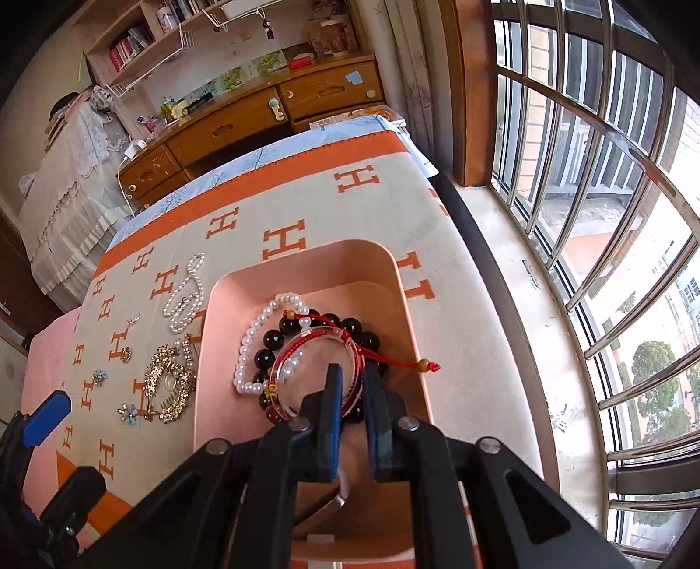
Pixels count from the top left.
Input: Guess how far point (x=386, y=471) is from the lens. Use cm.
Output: 6.4 centimeters
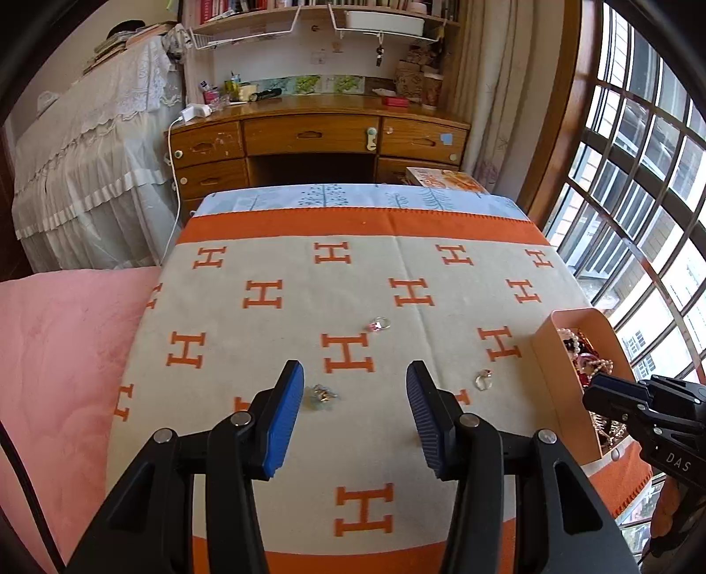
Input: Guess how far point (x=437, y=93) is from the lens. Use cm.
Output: 85.4 centimeters
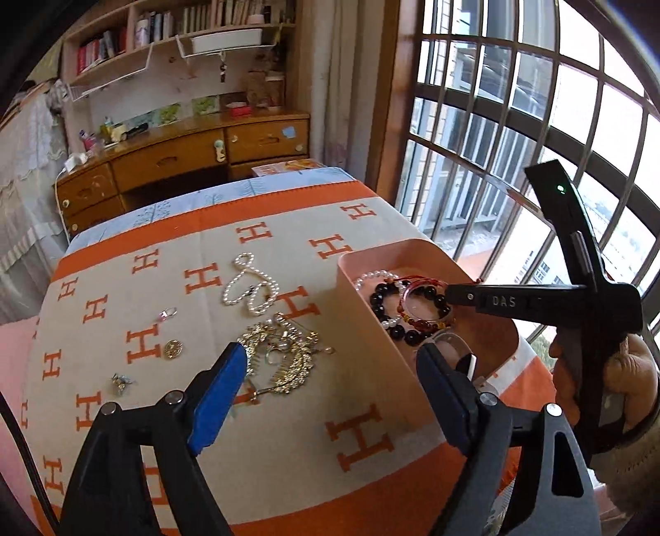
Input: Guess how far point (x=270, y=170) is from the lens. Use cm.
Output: 78.1 centimeters
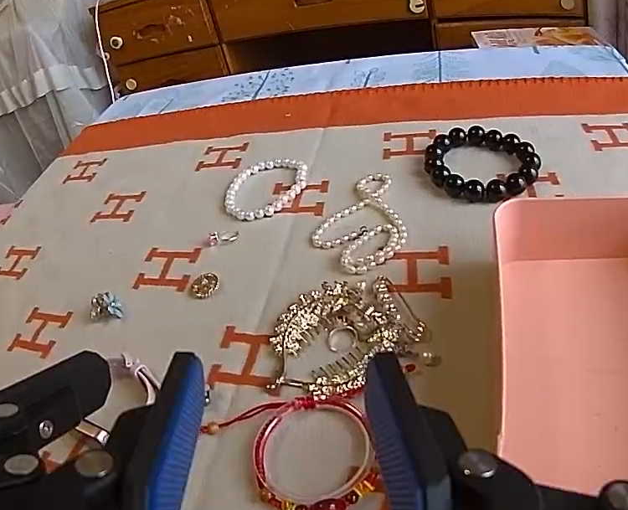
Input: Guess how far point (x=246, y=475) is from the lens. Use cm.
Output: 22.8 centimeters
